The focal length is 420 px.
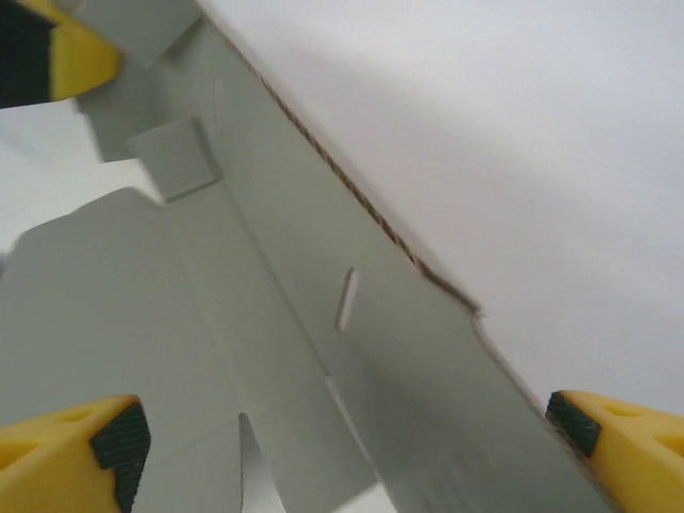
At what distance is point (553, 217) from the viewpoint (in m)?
0.235

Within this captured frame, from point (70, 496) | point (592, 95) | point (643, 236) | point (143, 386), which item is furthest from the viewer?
point (592, 95)

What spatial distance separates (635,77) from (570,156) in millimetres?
79

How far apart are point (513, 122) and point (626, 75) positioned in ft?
0.275

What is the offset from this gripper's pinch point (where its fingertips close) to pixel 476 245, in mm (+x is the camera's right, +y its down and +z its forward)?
(73, -42, 139)

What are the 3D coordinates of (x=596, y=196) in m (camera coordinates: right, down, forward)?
(0.144, -0.034, 0.236)

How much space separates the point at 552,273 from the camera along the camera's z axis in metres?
0.223

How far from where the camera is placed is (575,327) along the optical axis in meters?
0.211

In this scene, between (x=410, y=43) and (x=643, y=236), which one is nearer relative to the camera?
(x=643, y=236)

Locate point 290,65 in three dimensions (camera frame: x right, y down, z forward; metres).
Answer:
(-0.039, -0.136, 0.297)

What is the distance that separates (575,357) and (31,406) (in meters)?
0.261

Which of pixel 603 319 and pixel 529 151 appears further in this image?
pixel 529 151

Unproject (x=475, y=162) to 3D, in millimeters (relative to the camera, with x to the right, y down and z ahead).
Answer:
(79, -56, 253)

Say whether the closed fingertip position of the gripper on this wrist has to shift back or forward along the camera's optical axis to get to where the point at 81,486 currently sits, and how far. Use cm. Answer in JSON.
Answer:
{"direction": "back", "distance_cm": 2.0}

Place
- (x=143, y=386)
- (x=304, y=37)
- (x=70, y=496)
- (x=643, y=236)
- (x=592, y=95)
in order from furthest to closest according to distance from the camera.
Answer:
(x=304, y=37), (x=592, y=95), (x=643, y=236), (x=143, y=386), (x=70, y=496)

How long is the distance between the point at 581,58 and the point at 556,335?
19.2 cm

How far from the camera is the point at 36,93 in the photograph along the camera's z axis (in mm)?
174

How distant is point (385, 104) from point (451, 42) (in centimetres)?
7.2

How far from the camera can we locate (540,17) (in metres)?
0.296

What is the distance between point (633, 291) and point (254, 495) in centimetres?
21.4

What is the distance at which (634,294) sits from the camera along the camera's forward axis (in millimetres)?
214

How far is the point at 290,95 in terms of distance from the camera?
287 millimetres

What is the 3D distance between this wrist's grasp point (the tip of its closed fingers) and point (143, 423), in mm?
47

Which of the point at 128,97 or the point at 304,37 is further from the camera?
the point at 304,37

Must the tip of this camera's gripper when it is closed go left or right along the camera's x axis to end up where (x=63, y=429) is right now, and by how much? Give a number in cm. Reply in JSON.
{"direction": "left", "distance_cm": 5.1}

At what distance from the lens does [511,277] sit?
22.4 centimetres

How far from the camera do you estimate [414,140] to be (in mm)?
262
